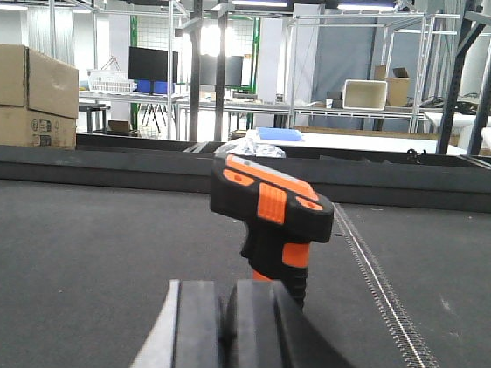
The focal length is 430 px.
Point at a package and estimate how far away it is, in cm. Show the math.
Position in the image: (10, 95)
Edge pixels: (8, 144), (13, 45)
Size in pixels = sqrt((13 - 8)**2 + (144 - 45)**2) = 99 px
Real size ~ 21.4 cm
Depth = focal length * real size / size in pixels = 430 * 21.4 / 99 = 92.9 cm
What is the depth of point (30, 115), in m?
0.984
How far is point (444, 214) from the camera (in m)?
0.849
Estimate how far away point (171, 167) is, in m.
0.934
